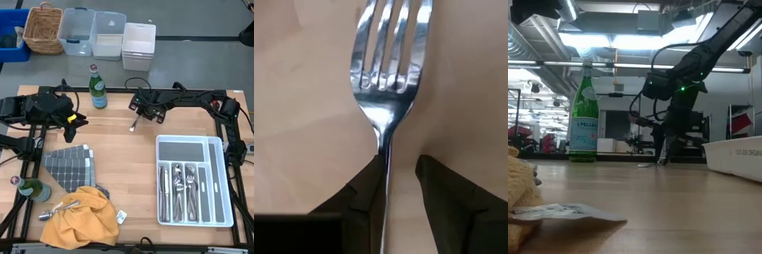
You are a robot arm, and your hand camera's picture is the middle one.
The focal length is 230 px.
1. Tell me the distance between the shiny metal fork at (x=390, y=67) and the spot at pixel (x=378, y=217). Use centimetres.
Looks like 5.6 centimetres.
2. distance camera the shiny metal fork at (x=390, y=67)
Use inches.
Around 3.6 inches.
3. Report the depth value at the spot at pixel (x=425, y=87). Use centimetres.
Looks like 9.2 centimetres.
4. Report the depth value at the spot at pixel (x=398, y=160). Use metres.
The depth is 0.103 metres.
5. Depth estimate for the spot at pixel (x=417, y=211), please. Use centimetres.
10.5 centimetres or so.
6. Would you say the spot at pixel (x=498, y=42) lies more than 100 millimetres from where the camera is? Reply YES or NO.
NO
